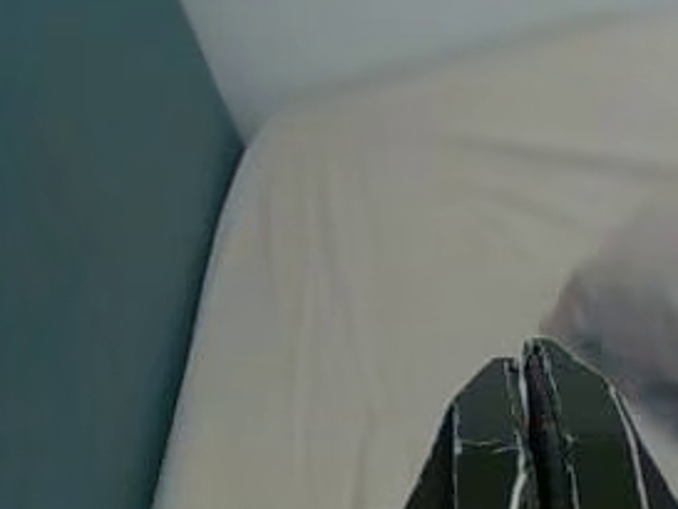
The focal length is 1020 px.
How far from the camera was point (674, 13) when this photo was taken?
3.095 feet

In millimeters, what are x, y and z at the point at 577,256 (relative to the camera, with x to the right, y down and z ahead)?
(170, 2, 720)

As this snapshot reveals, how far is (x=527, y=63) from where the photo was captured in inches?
36.91

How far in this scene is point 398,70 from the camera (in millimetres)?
993

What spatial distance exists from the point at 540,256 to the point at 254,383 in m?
0.221

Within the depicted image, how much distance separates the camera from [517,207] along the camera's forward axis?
30.81 inches

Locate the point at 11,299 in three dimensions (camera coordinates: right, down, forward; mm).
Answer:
(-168, 23, 549)

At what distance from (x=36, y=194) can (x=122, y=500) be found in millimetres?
185

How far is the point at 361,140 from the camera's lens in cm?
91.0

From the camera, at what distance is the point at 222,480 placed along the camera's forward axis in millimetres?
629

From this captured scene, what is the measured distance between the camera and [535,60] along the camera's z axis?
0.938 m

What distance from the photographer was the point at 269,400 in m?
0.679

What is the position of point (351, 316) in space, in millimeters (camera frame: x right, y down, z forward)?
(9, 44, 732)

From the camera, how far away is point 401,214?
32.00 inches

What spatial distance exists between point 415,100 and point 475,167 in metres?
0.132

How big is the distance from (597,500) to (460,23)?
0.924 metres

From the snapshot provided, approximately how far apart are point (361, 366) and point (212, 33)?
1.379 ft
